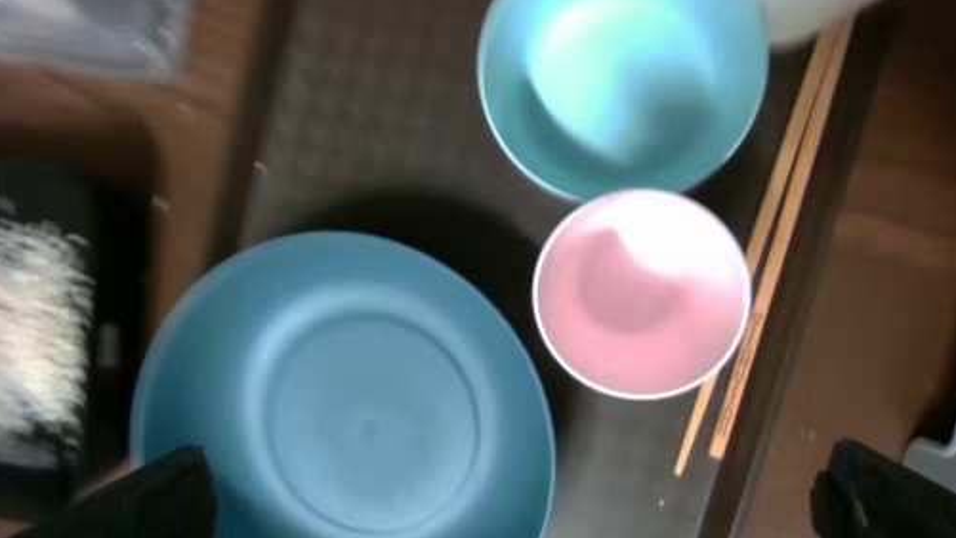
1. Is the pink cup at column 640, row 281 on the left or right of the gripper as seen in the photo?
Right
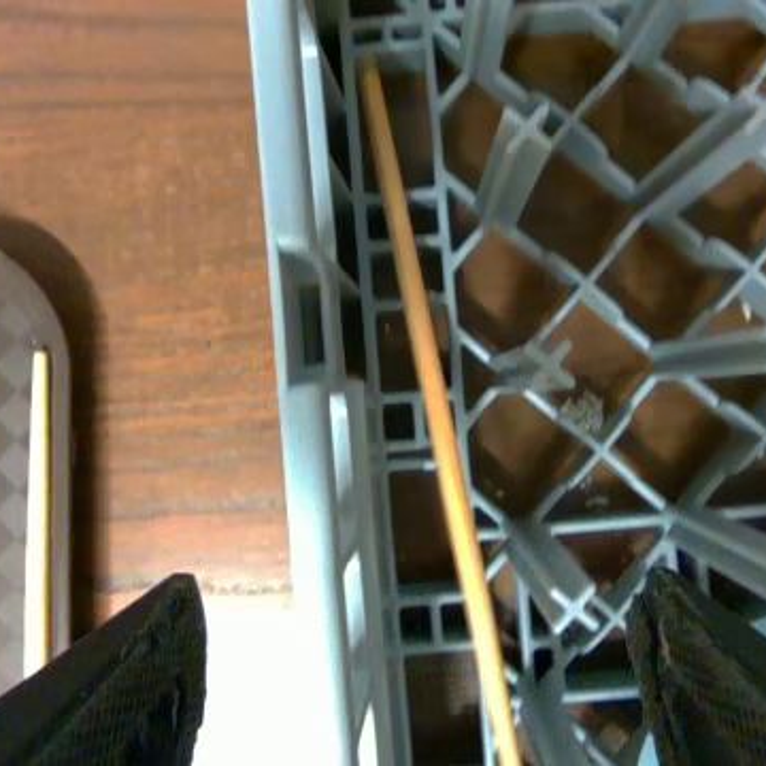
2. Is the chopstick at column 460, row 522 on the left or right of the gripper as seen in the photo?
Right
